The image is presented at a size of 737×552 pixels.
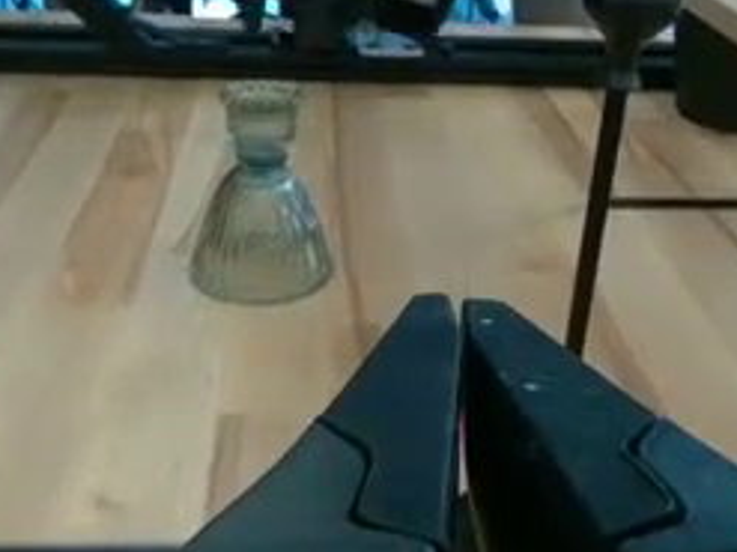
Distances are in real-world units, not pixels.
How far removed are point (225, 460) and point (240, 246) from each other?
0.430 feet

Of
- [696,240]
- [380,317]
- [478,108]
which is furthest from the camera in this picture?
[478,108]

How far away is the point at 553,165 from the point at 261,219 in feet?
0.781

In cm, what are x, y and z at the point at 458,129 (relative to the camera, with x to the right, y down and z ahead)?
(6.2, -10.1, 66.2)

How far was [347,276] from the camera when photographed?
1.570ft

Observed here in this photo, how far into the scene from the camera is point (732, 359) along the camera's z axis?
42.6 cm

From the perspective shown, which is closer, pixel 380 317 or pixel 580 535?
pixel 580 535

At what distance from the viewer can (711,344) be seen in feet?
1.434

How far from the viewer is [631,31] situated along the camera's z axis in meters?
0.226

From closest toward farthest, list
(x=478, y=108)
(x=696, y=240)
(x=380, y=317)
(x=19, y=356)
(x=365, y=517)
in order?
(x=365, y=517), (x=19, y=356), (x=380, y=317), (x=696, y=240), (x=478, y=108)

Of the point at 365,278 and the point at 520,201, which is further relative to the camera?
the point at 520,201

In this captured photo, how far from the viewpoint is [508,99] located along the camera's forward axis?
0.724 m

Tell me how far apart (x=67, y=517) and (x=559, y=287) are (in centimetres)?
25.4

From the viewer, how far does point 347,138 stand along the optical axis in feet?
2.086

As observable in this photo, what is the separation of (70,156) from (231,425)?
0.285 m

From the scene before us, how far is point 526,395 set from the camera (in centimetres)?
8.1

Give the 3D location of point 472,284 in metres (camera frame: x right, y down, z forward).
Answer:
(0.051, 0.004, 0.475)

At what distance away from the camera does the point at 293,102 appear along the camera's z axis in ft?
1.417

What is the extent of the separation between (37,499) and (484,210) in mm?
304

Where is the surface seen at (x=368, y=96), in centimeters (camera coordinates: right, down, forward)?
(0.0, -13.3, 71.0)

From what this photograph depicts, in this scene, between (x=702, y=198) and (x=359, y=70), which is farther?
(x=359, y=70)

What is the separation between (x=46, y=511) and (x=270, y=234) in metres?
0.171

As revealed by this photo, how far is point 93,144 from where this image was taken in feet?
2.005
